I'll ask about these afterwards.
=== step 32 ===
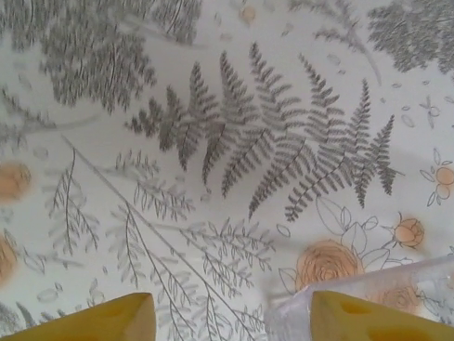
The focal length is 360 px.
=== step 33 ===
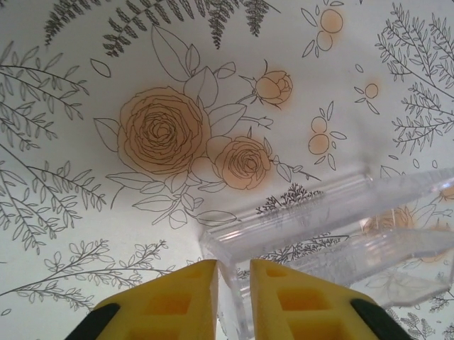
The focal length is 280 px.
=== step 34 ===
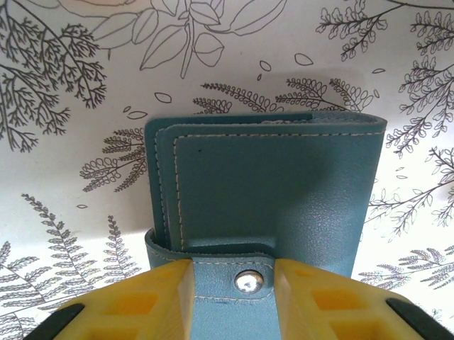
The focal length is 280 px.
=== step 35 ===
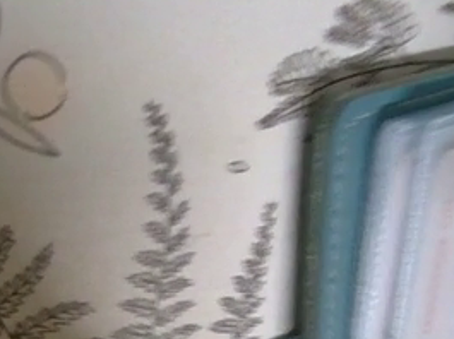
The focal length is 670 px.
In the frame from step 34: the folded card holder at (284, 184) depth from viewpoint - 8.4 cm
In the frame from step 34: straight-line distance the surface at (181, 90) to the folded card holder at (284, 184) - 4.4 cm
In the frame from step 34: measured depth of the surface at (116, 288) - 7.1 cm
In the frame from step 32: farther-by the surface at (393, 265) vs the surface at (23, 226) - 3.0 cm
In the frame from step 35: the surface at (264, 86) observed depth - 9.5 cm
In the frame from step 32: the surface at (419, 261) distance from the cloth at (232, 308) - 11.4 cm
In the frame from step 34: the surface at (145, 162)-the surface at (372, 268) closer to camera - the surface at (145, 162)
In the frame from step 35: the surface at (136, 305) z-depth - 9.0 cm
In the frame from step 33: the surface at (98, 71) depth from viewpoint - 11.2 cm
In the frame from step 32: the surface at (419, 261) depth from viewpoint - 20.9 cm
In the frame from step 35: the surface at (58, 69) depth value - 7.4 cm
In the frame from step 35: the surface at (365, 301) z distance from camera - 10.9 cm
